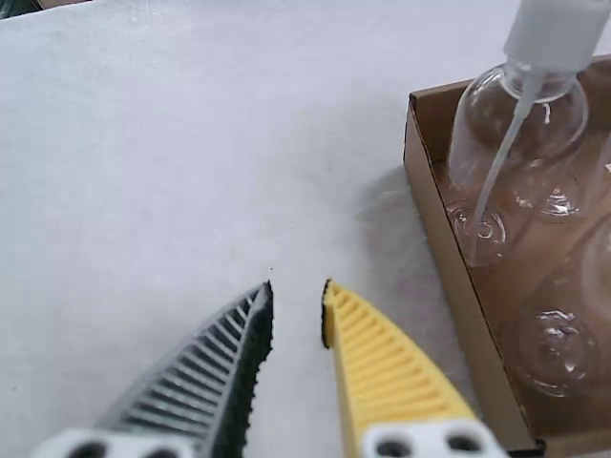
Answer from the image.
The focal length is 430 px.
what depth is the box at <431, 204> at 22.5 cm or so.
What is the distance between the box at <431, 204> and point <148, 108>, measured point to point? ~23.1 cm
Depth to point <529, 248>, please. It's roughly 25.6 cm from the lens.
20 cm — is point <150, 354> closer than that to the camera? No.
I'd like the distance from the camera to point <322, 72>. The camera is 33.4 cm from point <322, 72>.
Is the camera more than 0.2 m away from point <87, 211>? Yes.
